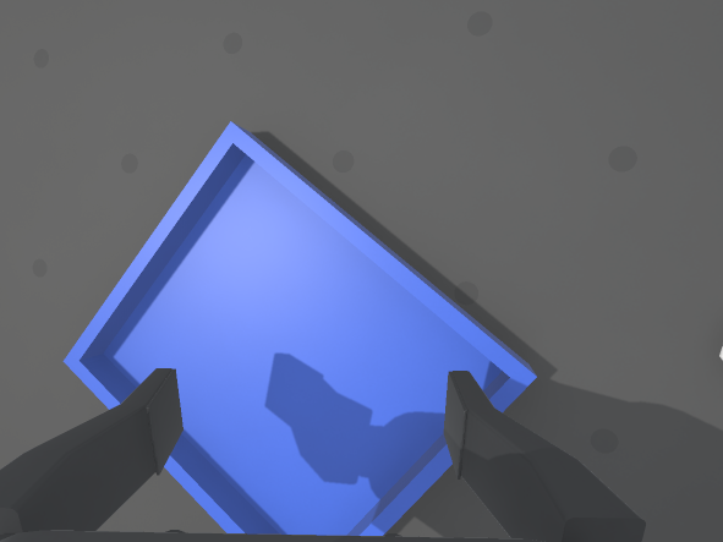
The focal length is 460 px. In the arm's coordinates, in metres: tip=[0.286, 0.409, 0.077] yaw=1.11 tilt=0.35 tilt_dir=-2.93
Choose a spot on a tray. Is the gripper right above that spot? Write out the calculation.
Tray: pixel (290, 352)
Where the gripper would land: (336, 374)
Offset right in the picture ~ -0.017 m
Offset up in the picture ~ 0.006 m
Picture right, in the arm's axes = (cos(yaw), sin(yaw)) = (cos(1.11), sin(1.11)) = (0.445, 0.896)
Picture up, in the arm's axes = (-sin(yaw), cos(yaw)) = (-0.896, 0.445)
Move = offset right * picture right + offset up * picture up = -0.017 * (0.445, 0.896) + 0.006 * (-0.896, 0.445) = (-0.013, -0.013) m
Target = tip + move = (0.286, 0.409) + (-0.013, -0.013) = (0.273, 0.396) m
Length of the move = sqrt((-0.013)**2 + (-0.013)**2) = 0.018 m
Lined up (within 0.02 m)? 0.018 < 0.02, so yes
